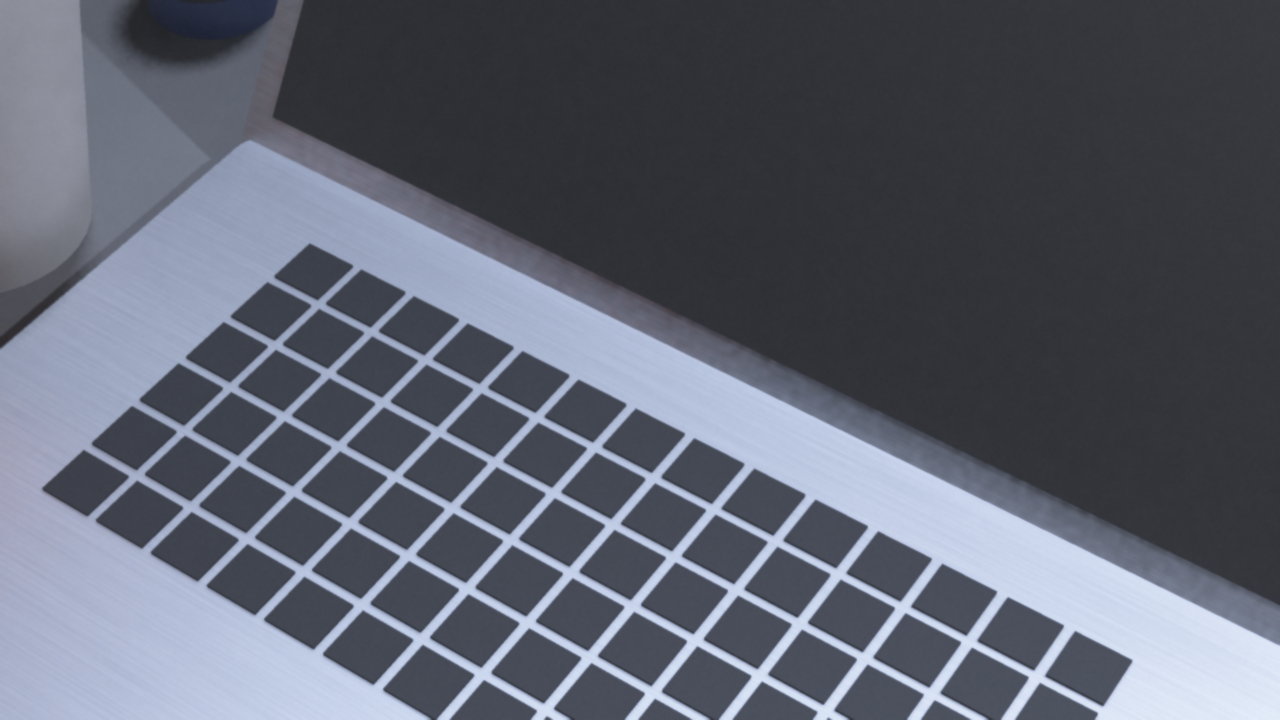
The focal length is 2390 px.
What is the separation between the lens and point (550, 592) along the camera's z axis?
1.998 feet

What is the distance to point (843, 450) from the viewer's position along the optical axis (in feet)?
2.104

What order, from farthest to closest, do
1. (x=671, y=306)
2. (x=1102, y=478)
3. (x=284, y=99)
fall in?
(x=284, y=99)
(x=671, y=306)
(x=1102, y=478)

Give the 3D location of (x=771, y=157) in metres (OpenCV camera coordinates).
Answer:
(0.035, -0.054, 0.643)

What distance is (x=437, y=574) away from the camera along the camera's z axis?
2.010 feet

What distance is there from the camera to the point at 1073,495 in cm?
61.7

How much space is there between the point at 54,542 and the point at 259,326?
8.9cm

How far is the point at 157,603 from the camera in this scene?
23.87 inches

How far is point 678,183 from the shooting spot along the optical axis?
65.7cm

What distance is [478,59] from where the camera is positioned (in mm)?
682

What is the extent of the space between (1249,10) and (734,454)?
0.176 m

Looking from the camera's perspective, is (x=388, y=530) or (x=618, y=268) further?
(x=618, y=268)

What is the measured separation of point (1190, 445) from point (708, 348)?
0.136 meters

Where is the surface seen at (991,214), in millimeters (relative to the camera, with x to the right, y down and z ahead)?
(91, -37, 616)

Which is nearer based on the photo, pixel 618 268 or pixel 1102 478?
pixel 1102 478

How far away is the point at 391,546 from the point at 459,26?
0.158 m

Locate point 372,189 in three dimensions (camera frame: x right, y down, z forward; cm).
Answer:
(-7.9, -5.0, 70.6)

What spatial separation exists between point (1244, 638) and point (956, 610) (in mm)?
72

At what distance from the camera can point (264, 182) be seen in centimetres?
71.2

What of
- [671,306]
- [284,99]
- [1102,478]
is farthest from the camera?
[284,99]

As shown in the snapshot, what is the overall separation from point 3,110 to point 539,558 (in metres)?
0.189

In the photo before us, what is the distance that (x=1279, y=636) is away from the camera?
0.598 meters
